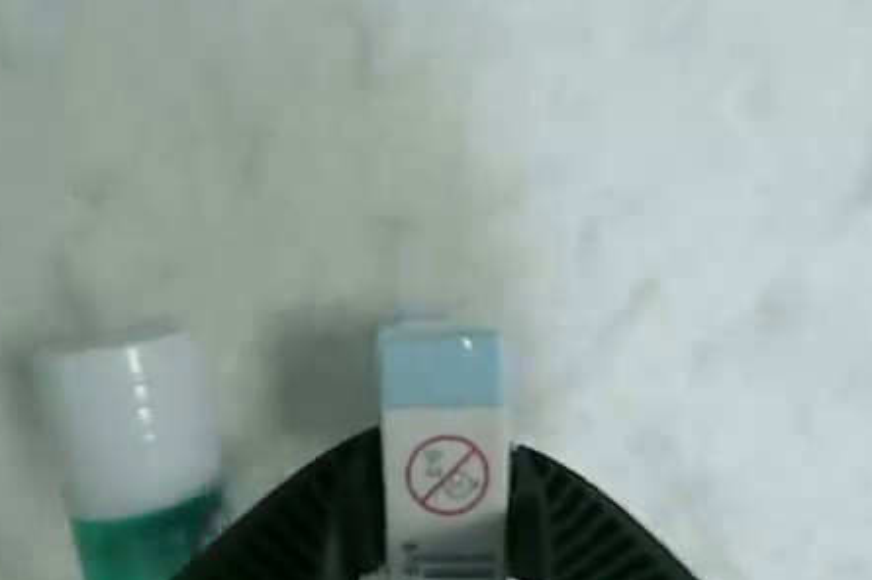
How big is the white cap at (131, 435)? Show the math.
Actual size ≈ 2.8 cm
Edge pixels: (115, 340), (144, 512)
Size in the image = √((144 − 115)² + (512 − 340)²) = 174 px
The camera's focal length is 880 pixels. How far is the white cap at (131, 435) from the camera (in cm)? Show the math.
Depth = focal length × actual size ÷ size in the image = 880 × 2.8 ÷ 174 = 14.2 cm
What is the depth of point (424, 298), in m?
0.159
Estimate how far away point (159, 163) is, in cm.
15.1
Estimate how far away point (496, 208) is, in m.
0.158
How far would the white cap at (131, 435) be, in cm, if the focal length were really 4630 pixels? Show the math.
Depth = focal length × actual size ÷ size in the image = 4630 × 2.8 ÷ 174 = 74.5 cm
